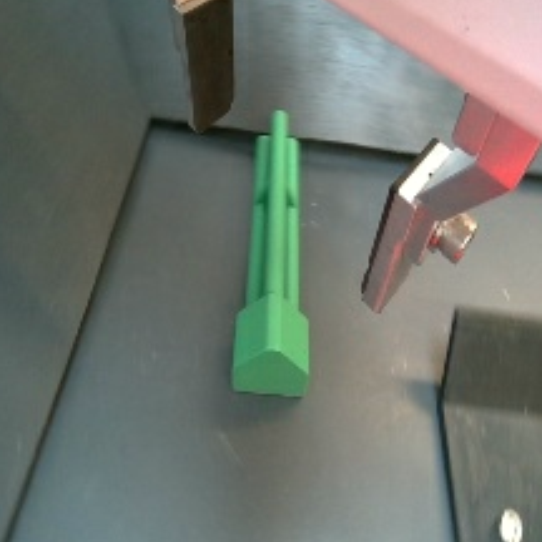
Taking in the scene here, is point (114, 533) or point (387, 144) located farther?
point (387, 144)

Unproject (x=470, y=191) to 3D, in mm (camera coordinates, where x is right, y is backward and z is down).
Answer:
(47, -94, -14)

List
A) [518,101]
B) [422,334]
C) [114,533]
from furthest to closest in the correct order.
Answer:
[422,334]
[114,533]
[518,101]

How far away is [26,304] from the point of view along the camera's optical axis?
197mm

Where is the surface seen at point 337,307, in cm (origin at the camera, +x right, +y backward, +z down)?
(4.1, -24.6, 1.7)

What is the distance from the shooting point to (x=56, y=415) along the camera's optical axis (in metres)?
0.203

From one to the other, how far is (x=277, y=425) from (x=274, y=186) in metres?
0.108

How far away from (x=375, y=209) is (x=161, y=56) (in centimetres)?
18.1

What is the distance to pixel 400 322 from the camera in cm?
24.4

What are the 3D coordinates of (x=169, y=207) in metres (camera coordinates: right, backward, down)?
(-0.071, -0.272, -0.034)

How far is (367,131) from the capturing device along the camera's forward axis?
29.7cm

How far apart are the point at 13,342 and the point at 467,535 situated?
0.229m

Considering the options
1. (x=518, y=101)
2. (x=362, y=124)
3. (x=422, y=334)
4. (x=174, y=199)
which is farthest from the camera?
(x=362, y=124)

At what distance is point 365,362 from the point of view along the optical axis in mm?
230

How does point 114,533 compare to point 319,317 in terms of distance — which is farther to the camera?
point 319,317

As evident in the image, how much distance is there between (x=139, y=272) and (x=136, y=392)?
0.061 m

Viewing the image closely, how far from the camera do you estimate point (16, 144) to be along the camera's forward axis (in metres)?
0.209

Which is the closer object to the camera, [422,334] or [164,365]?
[164,365]

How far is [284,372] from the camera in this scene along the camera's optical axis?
0.200 meters

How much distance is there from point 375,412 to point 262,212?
116 mm

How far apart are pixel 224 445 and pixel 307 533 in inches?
2.02

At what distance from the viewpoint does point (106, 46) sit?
27.8 cm

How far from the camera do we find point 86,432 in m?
0.200
